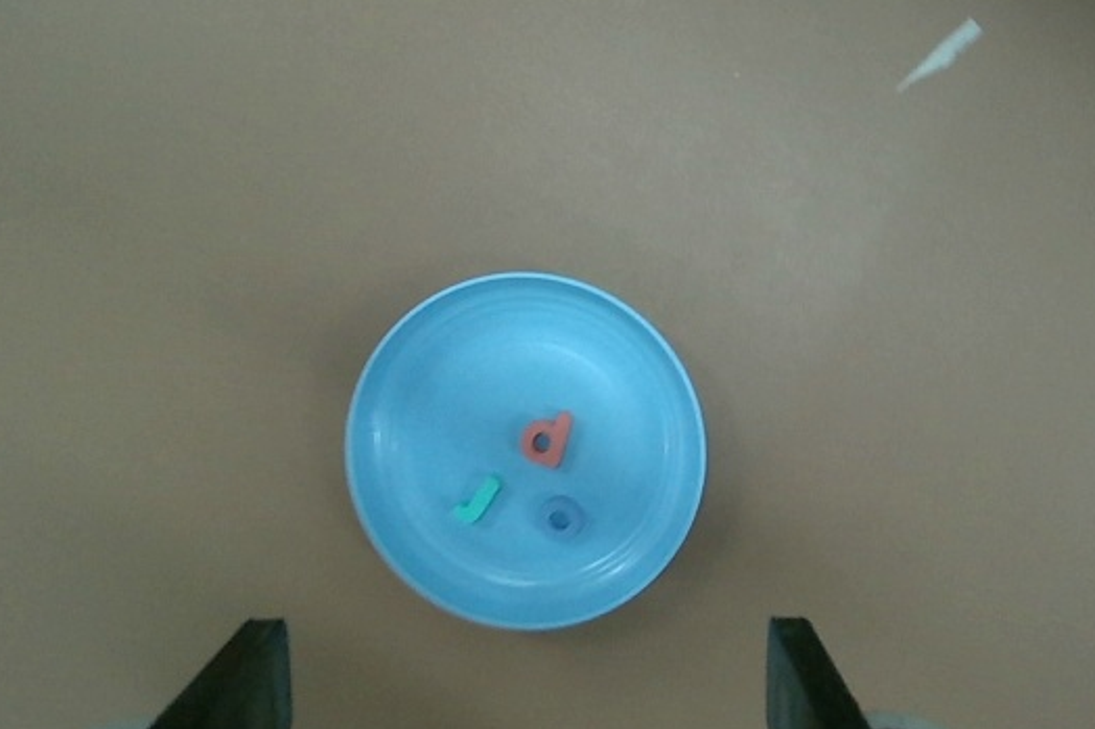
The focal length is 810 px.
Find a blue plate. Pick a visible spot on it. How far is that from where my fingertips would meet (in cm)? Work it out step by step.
Where the fingertips would meet: pixel (530, 634), depth ≈ 16.4 cm
Blue plate: pixel (502, 351), depth ≈ 46.0 cm
Forward = object depth − fingertip depth = 46.0 − 16.4 = 29.6 cm
Right of the fingertips ≈ -3.4 cm
Down from the fingertips ≈ -4.9 cm
Straight-line distance = √(forward² + right² + down²) = √(29.6² + (-3.4)² + (-4.9)²) = 30.2 cm
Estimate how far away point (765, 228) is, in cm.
45.1
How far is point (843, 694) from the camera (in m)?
0.120
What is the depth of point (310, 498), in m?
0.479
